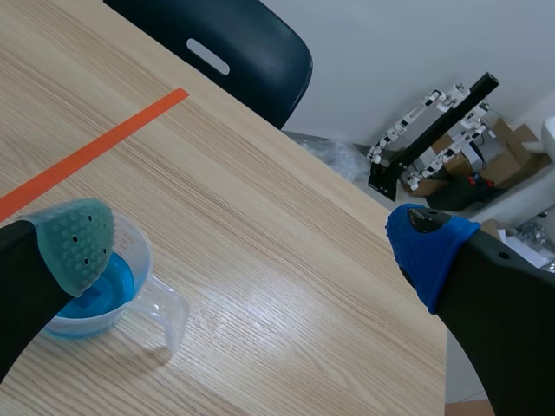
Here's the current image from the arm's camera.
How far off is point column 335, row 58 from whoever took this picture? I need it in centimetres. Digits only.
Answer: 136.7
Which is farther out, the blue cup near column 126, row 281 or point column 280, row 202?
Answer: point column 280, row 202
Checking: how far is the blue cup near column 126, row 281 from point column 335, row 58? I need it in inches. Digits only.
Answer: 51.3
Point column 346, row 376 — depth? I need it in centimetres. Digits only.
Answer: 38.6
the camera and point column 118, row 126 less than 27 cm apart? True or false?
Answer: False.
